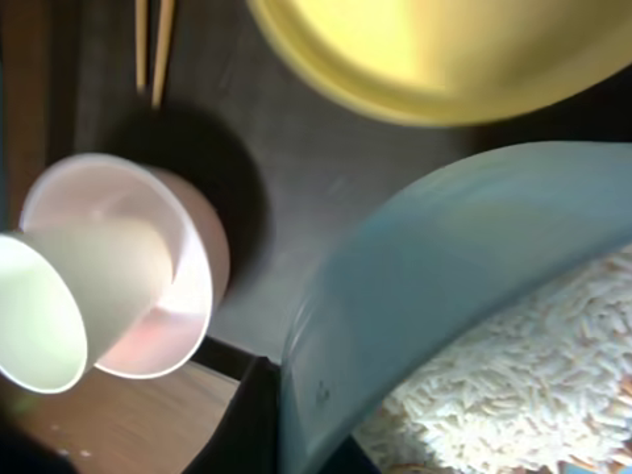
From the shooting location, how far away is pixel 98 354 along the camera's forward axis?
7.02 inches

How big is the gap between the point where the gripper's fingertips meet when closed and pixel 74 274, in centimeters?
11.7

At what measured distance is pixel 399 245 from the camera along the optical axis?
8.1cm

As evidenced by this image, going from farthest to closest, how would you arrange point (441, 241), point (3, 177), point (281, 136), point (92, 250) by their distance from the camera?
1. point (3, 177)
2. point (281, 136)
3. point (92, 250)
4. point (441, 241)

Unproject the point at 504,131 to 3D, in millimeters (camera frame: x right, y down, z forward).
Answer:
(81, -46, 192)

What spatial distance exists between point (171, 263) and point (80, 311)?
8.2cm

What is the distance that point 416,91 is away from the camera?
0.629 feet

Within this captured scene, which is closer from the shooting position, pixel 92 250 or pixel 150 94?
pixel 92 250

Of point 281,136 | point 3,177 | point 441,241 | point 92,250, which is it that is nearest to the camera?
point 441,241

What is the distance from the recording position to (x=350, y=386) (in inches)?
2.46

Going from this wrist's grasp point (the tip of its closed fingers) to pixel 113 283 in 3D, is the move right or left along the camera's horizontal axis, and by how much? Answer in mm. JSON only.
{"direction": "left", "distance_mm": 82}

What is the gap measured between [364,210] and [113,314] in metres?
0.128

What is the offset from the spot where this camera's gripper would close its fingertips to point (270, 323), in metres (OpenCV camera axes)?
(-0.017, 0.016, 0.152)

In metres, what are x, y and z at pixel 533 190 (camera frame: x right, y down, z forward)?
(0.036, -0.008, 0.074)

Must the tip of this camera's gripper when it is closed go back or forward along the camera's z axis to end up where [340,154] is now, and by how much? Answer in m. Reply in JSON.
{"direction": "forward", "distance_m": 0.117}

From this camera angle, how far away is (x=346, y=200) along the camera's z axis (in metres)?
0.217

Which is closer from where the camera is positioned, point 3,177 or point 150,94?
point 150,94

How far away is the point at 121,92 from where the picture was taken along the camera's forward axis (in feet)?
0.764

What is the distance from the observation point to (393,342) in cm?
6.3

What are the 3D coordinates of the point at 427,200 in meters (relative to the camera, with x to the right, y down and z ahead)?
(0.022, -0.007, 0.088)

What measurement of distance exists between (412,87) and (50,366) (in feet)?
0.698

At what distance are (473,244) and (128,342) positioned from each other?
0.718 feet

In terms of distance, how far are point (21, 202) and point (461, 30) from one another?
0.285m

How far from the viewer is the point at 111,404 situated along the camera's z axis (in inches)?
11.88

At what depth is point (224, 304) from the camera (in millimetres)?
252

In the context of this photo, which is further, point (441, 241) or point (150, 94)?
point (150, 94)

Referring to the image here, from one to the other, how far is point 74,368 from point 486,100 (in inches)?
8.44
